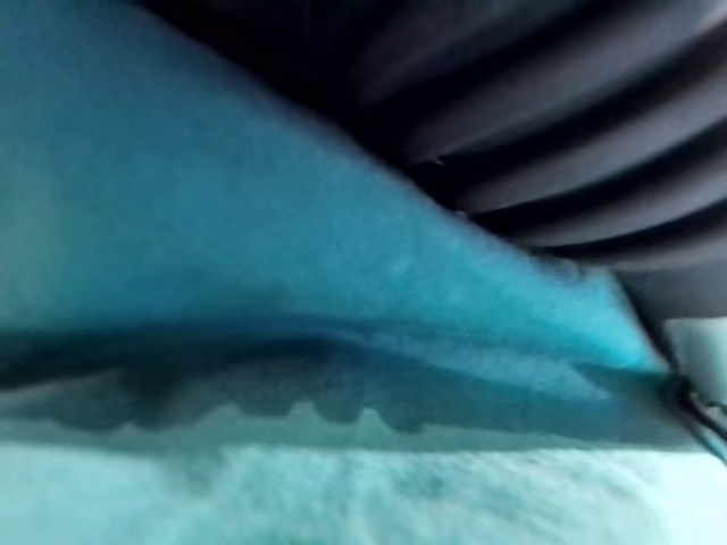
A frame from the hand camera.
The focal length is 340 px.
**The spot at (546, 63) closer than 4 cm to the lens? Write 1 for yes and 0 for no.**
0

